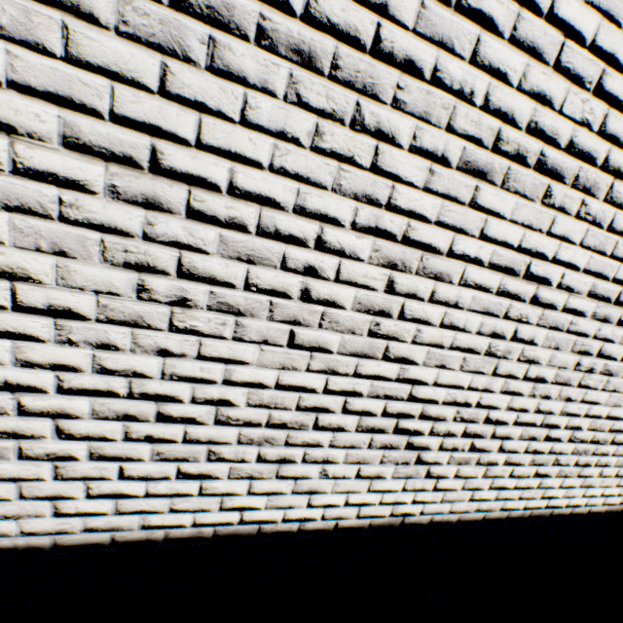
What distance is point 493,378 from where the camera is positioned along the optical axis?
188 centimetres

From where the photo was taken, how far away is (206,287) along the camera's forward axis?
1257 mm

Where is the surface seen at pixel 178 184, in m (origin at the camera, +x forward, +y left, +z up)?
(1.10, 0.47, 0.45)

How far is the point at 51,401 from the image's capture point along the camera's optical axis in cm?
127

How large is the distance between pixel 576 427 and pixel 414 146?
2.41m

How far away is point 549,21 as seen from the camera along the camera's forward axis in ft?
3.94

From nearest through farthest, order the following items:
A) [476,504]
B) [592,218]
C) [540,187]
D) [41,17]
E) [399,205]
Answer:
[41,17]
[399,205]
[540,187]
[592,218]
[476,504]

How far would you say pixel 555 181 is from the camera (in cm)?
147

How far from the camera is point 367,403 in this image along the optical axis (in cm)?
170

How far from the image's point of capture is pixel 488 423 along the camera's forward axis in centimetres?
203

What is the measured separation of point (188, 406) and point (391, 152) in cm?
140

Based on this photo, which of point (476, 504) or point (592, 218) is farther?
point (476, 504)

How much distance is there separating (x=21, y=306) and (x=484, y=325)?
2.07 m

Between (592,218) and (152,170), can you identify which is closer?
(152,170)

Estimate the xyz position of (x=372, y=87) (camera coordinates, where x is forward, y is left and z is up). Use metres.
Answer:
(1.13, -0.22, 0.82)

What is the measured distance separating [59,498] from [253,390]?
1022mm

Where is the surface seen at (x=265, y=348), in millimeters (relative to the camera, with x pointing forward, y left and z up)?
(1425, 211, -171)

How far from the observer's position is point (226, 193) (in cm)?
115

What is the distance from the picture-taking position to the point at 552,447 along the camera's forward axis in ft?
7.60

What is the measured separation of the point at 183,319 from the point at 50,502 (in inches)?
43.6

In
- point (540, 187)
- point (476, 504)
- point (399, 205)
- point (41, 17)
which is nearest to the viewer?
point (41, 17)

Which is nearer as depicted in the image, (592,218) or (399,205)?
(399,205)

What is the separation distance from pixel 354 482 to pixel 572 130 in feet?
7.00
